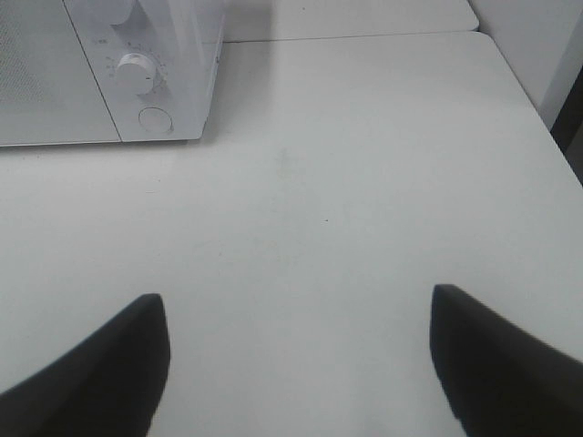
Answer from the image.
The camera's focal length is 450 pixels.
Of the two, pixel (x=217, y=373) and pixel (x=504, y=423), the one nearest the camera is pixel (x=504, y=423).
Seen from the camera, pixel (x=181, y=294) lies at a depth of 40 cm.
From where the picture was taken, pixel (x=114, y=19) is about 40 cm away.
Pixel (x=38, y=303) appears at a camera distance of 40 cm.
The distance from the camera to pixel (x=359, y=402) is 34 cm.
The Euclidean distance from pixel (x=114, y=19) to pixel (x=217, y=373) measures 31 cm.
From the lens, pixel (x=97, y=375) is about 9 cm away.
